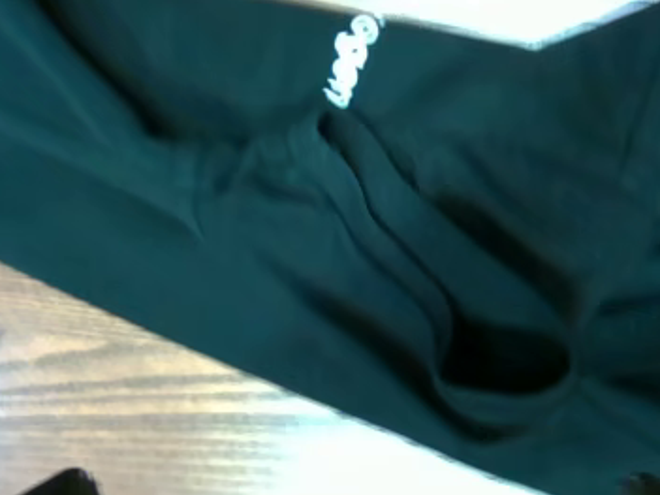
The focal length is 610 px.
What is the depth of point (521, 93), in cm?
22.0
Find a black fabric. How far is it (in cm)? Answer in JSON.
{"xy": [461, 253], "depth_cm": 23.8}
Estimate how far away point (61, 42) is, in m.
0.267
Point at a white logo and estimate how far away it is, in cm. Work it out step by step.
Position in the image: (352, 40)
Edges: (329, 101), (366, 16)
Span in the image = √((366 - 329)² + (101 - 16)²) = 93 px
Actual span ≈ 3.5 cm
Depth = focal length · actual span / span in the image = 610 · 3.5 / 93 = 23.0 cm
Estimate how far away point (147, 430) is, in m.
0.327
